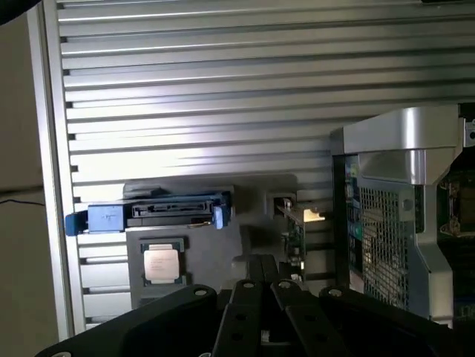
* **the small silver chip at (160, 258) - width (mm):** 43
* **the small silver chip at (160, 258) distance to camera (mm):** 355
